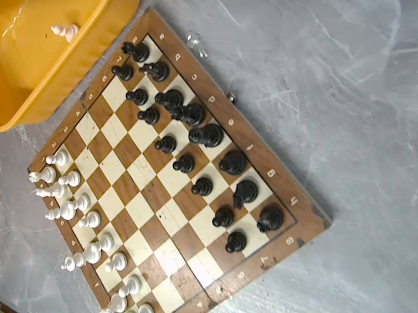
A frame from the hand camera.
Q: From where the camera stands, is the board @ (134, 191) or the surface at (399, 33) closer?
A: The surface at (399, 33).
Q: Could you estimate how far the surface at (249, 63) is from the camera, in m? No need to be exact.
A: 0.31 meters.
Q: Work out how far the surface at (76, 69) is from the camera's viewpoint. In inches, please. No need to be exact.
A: 13 inches.
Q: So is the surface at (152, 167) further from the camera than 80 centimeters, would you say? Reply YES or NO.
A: NO.
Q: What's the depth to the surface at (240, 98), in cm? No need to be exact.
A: 31 centimeters.
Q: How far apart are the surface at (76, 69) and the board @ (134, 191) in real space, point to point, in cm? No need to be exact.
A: 13 centimeters.
